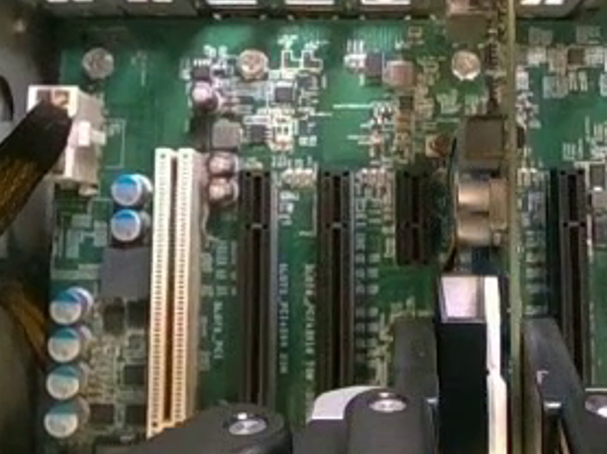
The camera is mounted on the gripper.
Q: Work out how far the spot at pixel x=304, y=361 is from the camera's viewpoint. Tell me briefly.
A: Looking through the camera, the spot at pixel x=304, y=361 is about 23.0 centimetres away.
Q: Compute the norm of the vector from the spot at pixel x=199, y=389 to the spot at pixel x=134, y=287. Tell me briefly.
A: Going straight from the spot at pixel x=199, y=389 to the spot at pixel x=134, y=287 covers 3.1 centimetres.
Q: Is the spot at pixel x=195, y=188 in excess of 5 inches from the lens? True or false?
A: True.
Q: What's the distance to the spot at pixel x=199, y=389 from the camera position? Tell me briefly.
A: The range from the camera to the spot at pixel x=199, y=389 is 23.1 centimetres.
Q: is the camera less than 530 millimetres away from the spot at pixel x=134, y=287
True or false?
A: True.
